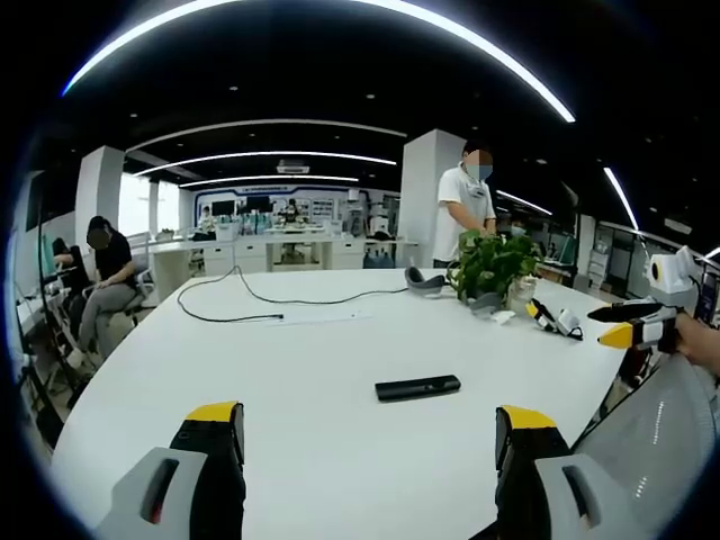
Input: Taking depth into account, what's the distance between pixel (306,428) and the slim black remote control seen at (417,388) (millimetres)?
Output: 188 mm
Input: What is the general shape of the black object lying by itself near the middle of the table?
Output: Long, slim and rectangular
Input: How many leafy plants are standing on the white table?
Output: There is one leafy plant on the white table.
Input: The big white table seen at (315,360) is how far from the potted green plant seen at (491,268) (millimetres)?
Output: 643 mm
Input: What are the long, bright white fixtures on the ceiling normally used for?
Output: Lighting the room
